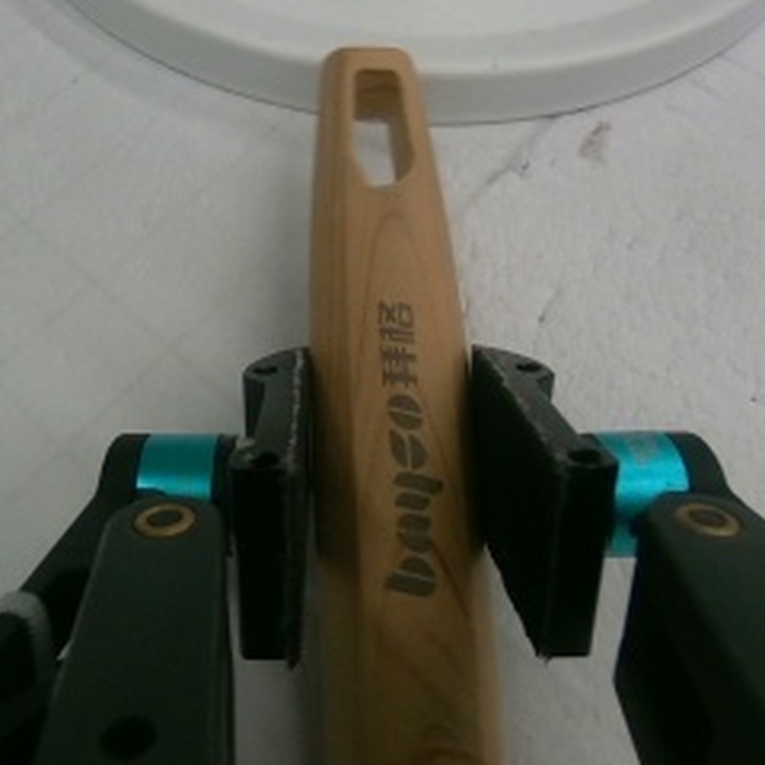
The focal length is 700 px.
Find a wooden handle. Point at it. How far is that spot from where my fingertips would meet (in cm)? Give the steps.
Where the fingertips would meet: at (372, 422), depth: about 11.2 cm
Wooden handle: at (406, 619), depth: about 7.3 cm
Ahead = object depth - fingertip depth = 7.3 - 11.2 = -3.9 cm
Right of the fingertips: about 0.1 cm
Down from the fingertips: about 1.9 cm
Total distance = sqrt(ahead^2 + right^2 + down^2) = sqrt((-3.9)^2 + 0.1^2 + 1.9^2) = 4.3 cm
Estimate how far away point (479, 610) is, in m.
0.076
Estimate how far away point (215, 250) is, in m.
0.126
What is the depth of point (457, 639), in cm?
7.3
